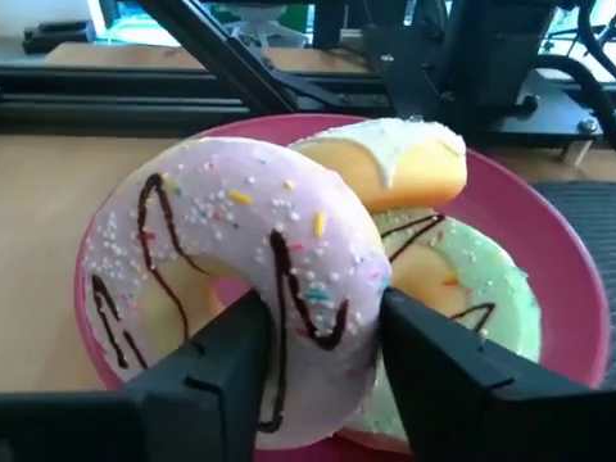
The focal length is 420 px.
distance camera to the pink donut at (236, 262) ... 3.6 in
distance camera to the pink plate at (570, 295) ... 6.3 in
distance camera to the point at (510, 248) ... 7.6 in
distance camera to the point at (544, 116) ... 10.6 in
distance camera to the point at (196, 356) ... 2.7 in
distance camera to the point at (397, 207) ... 6.0 in
